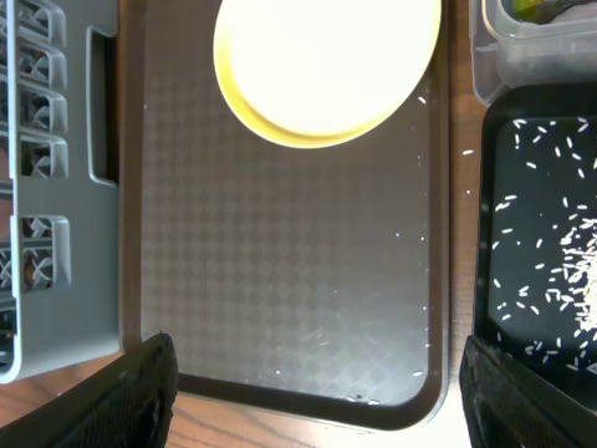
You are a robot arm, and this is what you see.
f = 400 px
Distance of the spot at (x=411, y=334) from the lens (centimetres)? 29.7 cm
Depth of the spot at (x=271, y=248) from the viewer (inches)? 13.5 in
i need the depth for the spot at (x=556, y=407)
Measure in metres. 0.061 m
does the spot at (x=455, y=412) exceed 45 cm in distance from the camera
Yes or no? no
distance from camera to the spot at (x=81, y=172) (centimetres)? 37.7 cm
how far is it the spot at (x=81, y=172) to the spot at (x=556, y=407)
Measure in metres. 0.404 m
